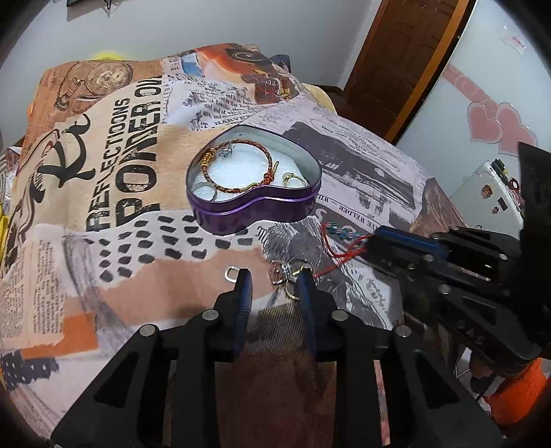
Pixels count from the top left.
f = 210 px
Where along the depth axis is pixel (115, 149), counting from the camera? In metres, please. 0.170 metres
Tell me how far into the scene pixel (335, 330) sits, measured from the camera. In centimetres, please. 7.3 centimetres
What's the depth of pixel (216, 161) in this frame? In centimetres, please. 16.6 centimetres
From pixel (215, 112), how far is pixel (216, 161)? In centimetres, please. 12.3 centimetres
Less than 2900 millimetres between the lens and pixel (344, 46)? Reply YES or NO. YES
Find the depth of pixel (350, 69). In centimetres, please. 161.9 centimetres
